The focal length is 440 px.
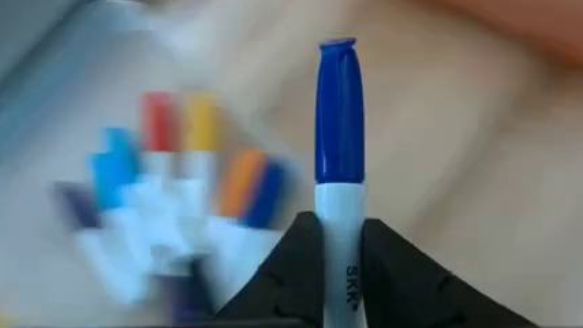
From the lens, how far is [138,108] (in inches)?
10.49

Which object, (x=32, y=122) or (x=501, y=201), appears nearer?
(x=501, y=201)

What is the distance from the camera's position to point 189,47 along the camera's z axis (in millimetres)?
268

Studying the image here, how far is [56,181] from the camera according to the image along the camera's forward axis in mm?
269

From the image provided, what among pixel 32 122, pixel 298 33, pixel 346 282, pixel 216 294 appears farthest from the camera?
pixel 32 122

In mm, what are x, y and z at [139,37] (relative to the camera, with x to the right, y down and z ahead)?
(-95, -79, 280)

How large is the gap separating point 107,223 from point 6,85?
0.128m

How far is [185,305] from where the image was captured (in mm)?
222

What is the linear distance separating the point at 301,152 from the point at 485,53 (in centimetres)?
10.5

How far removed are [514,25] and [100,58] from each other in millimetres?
241

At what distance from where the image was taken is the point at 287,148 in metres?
0.231

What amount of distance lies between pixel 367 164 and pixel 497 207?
63 millimetres

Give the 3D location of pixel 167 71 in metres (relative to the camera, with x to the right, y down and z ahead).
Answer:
(-0.074, -0.056, 0.268)

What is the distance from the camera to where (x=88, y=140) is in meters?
0.271

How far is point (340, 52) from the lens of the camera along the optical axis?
0.335ft

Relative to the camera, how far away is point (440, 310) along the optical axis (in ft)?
0.206

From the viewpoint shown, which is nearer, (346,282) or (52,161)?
(346,282)

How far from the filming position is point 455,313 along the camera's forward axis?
6.2cm

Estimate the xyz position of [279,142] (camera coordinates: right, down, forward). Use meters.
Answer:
(-0.006, -0.011, 0.234)

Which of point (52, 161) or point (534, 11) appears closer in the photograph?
point (534, 11)

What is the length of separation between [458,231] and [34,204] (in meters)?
0.240

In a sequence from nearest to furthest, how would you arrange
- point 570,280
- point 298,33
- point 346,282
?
point 346,282 < point 570,280 < point 298,33

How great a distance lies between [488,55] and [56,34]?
0.839 feet
